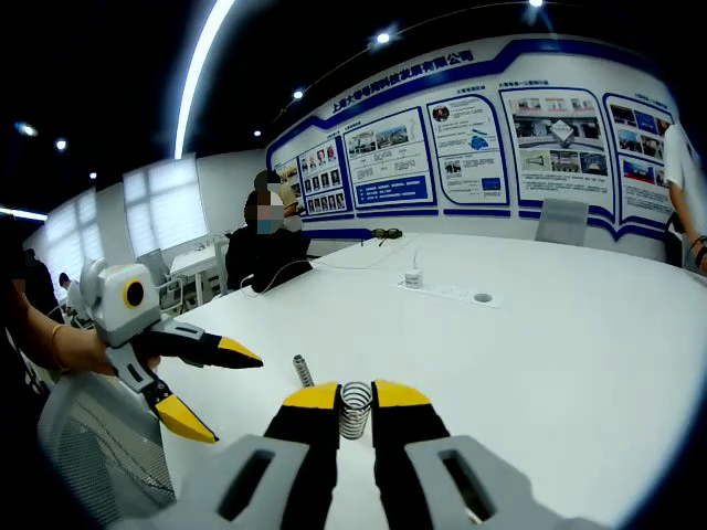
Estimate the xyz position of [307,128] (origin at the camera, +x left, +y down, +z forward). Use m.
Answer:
(0.790, -2.291, 3.115)

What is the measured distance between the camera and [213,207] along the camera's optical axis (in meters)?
3.82

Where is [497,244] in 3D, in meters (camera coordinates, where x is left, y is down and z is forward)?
(-0.547, -0.111, 0.785)

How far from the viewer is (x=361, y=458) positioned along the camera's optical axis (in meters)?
0.17

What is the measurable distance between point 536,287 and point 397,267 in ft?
1.35

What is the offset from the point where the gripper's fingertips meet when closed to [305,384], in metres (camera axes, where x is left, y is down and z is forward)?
(0.072, 0.085, 0.149)

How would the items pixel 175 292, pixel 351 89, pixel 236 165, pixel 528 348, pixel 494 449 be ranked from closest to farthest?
1. pixel 494 449
2. pixel 528 348
3. pixel 175 292
4. pixel 351 89
5. pixel 236 165

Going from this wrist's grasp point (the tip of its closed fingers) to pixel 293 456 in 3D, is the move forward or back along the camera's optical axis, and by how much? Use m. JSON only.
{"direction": "back", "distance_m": 0.079}

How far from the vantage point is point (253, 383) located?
29.8cm

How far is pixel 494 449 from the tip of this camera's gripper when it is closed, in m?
0.17

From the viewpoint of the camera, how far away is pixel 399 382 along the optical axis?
27.3cm

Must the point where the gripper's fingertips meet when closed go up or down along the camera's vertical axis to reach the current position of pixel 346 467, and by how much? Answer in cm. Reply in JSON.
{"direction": "down", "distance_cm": 12.6}

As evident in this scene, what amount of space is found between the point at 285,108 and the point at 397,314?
4315 millimetres

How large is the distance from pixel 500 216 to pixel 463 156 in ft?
2.16

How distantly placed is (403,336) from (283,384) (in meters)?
0.21

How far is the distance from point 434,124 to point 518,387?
92.43 inches

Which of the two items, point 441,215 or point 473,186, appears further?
point 441,215

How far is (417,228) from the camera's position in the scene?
2.50 metres

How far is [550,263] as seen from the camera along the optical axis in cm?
52.3

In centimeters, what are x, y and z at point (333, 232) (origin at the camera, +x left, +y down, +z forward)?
(38.5, -64.0, 361.2)

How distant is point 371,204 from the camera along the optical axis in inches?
111.85

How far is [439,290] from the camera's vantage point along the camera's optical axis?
502 millimetres

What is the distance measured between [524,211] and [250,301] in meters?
2.10

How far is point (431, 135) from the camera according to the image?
6.301 ft

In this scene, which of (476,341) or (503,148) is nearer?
(476,341)

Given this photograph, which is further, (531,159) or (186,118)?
(186,118)

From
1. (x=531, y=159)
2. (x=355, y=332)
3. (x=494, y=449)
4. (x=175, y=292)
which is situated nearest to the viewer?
(x=494, y=449)
